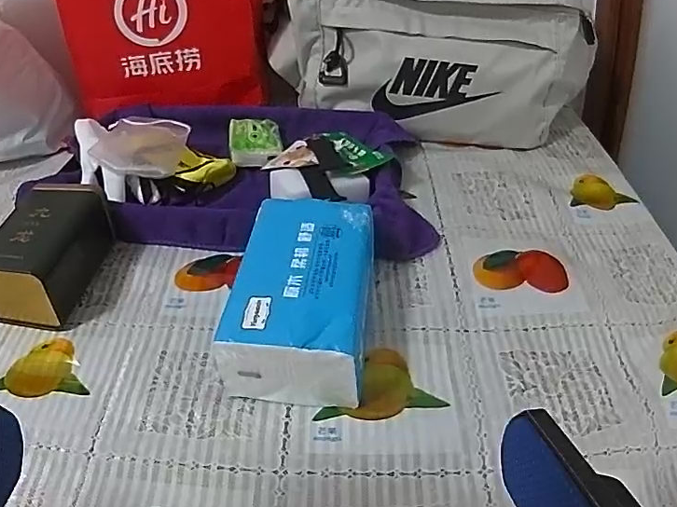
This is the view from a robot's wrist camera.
### Which item needs a wide doorway for the arm to carry it through, the blue tissue pack or the grey Nike backpack at (465,61)?
the grey Nike backpack

### If you covered the left half of this photo with your hand, would most of the purple cloth at (216,221) still be visible?
no

### If the arm's fingers were set just wide enough for the grey Nike backpack at (465,61), would they be too narrow for the blue tissue pack?
no

### Treated as a south-up map, would the blue tissue pack lie to the north of the green snack packet at (253,136)?
yes

### Suppose a sound pulse were emitted from the camera. Which would it hit later, the blue tissue pack or the green snack packet at (253,136)?
the green snack packet

